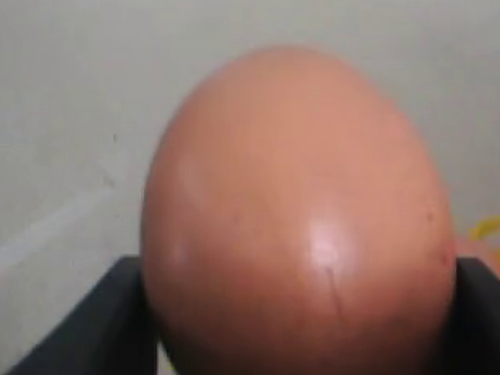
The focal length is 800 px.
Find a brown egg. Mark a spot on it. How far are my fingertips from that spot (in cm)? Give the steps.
Where the fingertips would meet: pixel (301, 314), depth ≈ 12.0 cm
Brown egg: pixel (298, 235), depth ≈ 9.8 cm
Forward = object depth - fingertip depth = 9.8 - 12.0 = -2.2 cm
Right of the fingertips ≈ 0.0 cm
Down from the fingertips ≈ -1.6 cm
Total distance = √(forward² + right² + down²) = √((-2.2)² + 0.0² + (-1.6)²) = 2.7 cm
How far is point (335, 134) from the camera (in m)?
0.106
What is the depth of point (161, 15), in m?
0.505
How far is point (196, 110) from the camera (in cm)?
11.3
